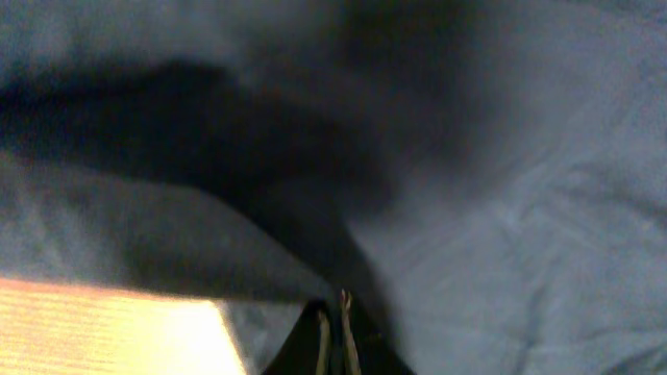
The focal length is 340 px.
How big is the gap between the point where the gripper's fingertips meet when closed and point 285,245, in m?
0.062

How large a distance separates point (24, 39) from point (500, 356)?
10.14 inches

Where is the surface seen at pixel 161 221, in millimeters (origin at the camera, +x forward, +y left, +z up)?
(147, 77, -14)

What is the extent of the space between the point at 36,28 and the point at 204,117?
0.250ft

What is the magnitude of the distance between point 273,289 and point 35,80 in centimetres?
13.3

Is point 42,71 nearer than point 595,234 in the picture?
Yes

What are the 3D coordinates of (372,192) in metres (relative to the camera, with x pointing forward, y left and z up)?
(0.150, -0.016, -0.002)

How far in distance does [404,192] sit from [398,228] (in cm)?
1.7

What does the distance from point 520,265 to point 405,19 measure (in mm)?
124

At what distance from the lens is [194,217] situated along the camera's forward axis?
0.148 meters

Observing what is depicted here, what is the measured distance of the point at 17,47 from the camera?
0.452ft

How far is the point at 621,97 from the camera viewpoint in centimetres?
15.3

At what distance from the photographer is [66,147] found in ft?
0.470

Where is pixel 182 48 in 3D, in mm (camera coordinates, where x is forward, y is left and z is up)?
(135, 62, 56)

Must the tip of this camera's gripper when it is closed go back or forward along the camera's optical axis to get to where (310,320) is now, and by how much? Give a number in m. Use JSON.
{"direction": "back", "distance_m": 0.020}

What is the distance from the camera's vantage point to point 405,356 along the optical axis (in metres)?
0.163

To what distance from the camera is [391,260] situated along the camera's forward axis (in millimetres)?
154

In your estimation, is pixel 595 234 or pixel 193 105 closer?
pixel 193 105

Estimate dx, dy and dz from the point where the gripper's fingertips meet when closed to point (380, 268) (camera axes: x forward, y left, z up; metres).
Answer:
(0.059, -0.021, -0.003)

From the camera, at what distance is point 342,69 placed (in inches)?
5.52

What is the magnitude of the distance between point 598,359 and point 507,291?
2.61 inches

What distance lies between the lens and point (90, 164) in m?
0.144

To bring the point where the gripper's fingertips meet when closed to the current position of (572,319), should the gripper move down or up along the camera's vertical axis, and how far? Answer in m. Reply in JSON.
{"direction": "down", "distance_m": 0.032}

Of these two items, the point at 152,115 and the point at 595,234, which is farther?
the point at 595,234

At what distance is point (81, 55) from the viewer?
0.138 meters
